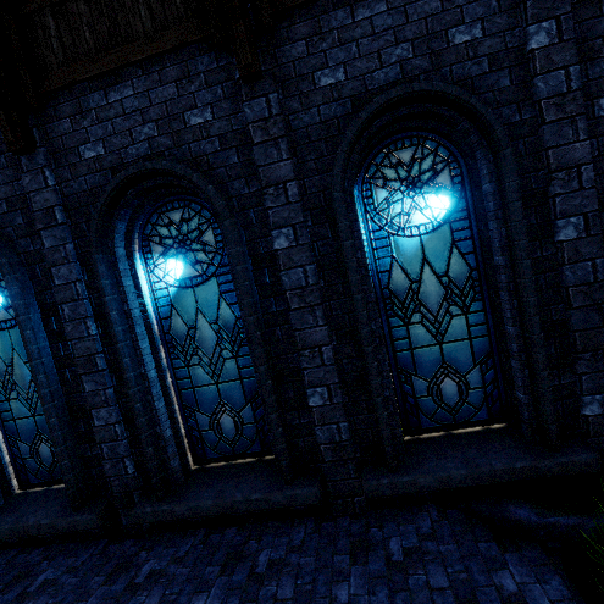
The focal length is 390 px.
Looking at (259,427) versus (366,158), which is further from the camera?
(259,427)

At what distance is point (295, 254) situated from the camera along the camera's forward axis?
4582mm

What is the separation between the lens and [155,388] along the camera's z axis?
16.6 feet

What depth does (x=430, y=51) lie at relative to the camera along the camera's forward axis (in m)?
4.25

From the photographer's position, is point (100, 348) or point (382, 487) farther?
point (100, 348)

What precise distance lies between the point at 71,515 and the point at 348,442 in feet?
12.6

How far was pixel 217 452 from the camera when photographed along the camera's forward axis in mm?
5466

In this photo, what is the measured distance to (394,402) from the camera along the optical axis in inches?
182

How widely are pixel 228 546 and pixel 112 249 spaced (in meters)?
3.97

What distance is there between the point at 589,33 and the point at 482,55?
101cm

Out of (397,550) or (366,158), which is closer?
(397,550)

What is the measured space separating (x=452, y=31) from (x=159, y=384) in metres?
5.34

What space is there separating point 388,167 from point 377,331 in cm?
198

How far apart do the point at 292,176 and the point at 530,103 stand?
257 cm

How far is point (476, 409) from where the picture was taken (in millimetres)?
4933

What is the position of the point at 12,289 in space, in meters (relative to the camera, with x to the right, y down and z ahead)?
(-3.69, -0.15, 4.91)

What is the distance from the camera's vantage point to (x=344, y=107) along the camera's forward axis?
442 centimetres

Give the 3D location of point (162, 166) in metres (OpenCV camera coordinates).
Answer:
(-1.59, -1.53, 4.47)

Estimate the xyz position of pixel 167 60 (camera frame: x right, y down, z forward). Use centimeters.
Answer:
(-157, -281, 462)

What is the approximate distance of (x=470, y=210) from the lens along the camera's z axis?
4.72m

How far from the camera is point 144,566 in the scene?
4.65 metres
